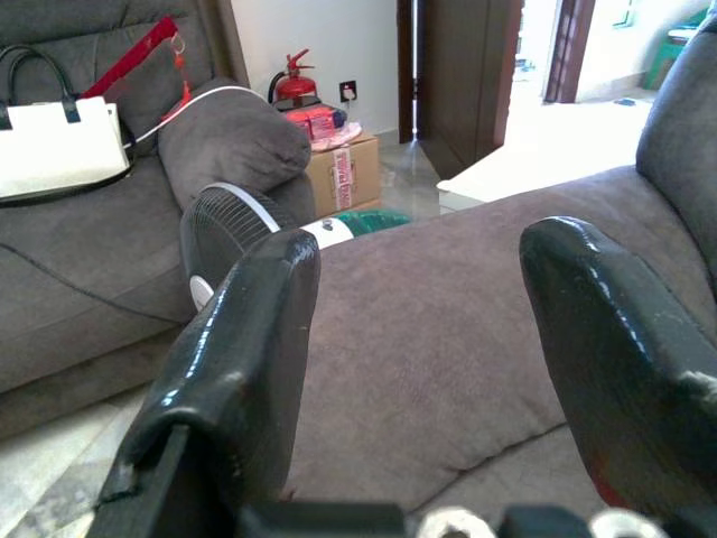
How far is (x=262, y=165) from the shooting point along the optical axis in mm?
850

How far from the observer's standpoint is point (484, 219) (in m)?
0.551

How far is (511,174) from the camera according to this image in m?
1.104

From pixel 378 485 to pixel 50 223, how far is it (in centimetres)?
83.1

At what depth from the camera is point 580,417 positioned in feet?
0.256

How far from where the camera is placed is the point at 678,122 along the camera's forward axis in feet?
1.864

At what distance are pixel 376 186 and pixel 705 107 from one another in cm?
80.9

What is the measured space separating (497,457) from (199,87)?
1144 mm

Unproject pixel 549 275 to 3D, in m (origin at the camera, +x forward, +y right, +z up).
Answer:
(0.087, 0.037, -0.003)

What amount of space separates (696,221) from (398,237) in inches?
14.22

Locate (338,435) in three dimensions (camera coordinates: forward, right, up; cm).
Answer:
(38.2, -1.5, -14.8)

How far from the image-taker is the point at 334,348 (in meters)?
0.411

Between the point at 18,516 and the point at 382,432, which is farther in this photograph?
the point at 18,516

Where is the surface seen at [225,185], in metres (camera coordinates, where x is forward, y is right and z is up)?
(0.699, -0.201, 0.113)

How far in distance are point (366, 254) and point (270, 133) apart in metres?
0.479

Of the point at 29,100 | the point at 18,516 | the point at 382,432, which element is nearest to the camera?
the point at 382,432

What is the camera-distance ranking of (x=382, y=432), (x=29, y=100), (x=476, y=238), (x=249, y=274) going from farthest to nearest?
1. (x=29, y=100)
2. (x=476, y=238)
3. (x=382, y=432)
4. (x=249, y=274)

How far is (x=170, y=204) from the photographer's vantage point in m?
0.933

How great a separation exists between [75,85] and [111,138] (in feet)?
0.633

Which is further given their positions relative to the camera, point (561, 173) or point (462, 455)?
point (561, 173)

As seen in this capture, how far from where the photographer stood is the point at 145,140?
1151 millimetres

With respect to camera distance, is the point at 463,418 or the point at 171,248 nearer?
the point at 463,418

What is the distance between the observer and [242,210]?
0.660m
